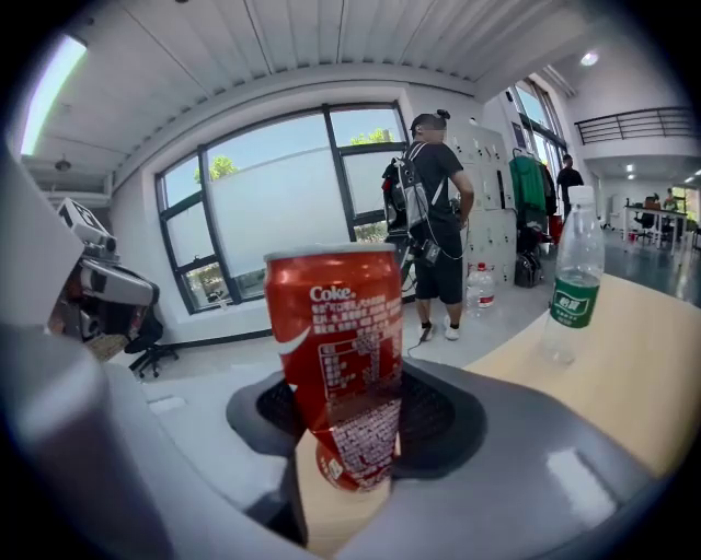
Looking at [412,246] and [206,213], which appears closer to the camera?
[412,246]

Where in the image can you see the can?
(341,361)

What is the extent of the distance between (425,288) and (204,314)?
2569mm

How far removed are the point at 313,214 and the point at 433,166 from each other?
1.324 meters

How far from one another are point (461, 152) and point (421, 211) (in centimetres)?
92.8

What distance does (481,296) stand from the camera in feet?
3.820

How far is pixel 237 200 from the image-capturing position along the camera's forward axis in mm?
1582

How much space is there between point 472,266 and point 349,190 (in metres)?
1.463

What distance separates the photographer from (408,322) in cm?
147.4

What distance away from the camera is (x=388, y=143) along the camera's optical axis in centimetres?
159.1

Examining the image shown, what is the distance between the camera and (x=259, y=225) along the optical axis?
1690 mm

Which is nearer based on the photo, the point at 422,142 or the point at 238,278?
the point at 422,142

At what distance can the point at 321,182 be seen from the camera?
1658 millimetres

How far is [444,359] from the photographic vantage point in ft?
3.221

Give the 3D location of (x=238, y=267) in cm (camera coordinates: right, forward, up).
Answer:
(-144.7, 177.2, 12.5)

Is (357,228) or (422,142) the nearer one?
(422,142)

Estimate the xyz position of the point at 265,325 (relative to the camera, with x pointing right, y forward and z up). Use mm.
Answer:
(-1007, 1659, -528)

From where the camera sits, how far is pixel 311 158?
1576 mm
